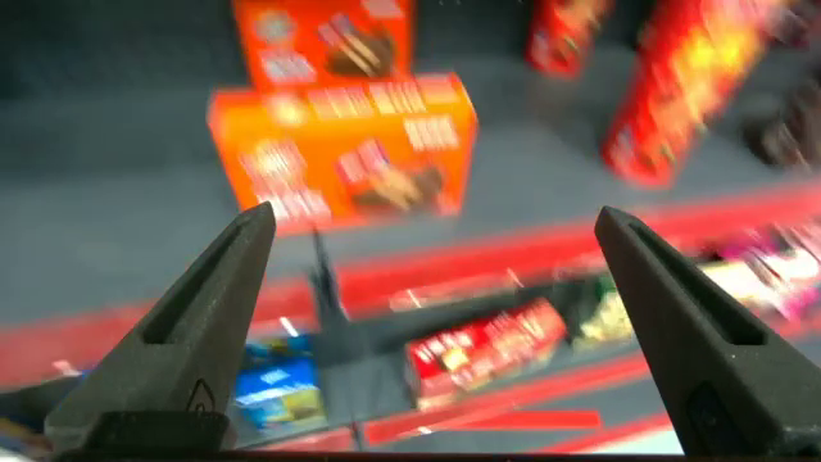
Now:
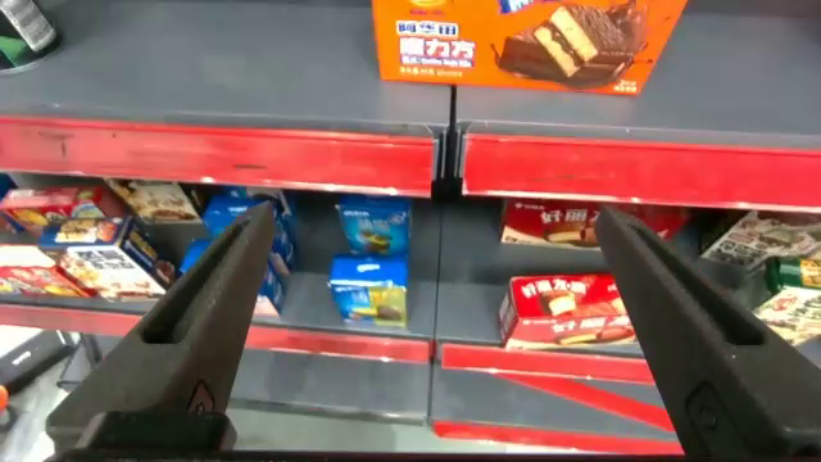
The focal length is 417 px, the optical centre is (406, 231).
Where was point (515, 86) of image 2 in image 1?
[365, 223]
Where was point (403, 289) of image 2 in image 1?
[313, 388]
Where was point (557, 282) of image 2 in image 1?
[445, 339]
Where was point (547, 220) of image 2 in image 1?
hidden
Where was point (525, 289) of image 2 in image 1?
[420, 353]
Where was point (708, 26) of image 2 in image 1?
[496, 143]
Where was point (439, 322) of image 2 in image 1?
[354, 405]
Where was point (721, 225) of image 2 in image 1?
hidden
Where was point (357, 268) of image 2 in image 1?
[264, 380]
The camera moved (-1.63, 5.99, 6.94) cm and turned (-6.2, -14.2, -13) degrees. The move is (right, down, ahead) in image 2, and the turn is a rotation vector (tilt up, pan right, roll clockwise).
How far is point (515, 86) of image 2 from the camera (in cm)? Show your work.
In image 1: (365, 223)
Lens distortion: small
Without the rotation = (365, 223) rotated by (6.2, 14.2, 13) degrees = (476, 180)
Shift in y = 180 − 86 = 94 px
Pixels from centre = 180 − 231 = -51 px
Depth = (focal length × move down − pixels from centre × move ahead) ÷ shift = (417 × 5.99 − (-51) × 6.94) ÷ 94 = (2497.83 − (-353.94)) ÷ 94 = 2851.77 ÷ 94 = 30.3 cm
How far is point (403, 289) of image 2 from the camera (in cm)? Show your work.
In image 1: (313, 388)
Lens distortion: small
Without the rotation = (313, 388) rotated by (6.2, 14.2, 13) degrees = (393, 323)
Shift in y = 323 − 289 = 34 px
Pixels from centre = 323 − 231 = 92 px
Depth = (focal length × move down − pixels from centre × move ahead) ÷ shift = (417 × 5.99 − 92 × 6.94) ÷ 34 = (2497.83 − 638.48) ÷ 34 = 1859.35 ÷ 34 = 54.7 cm
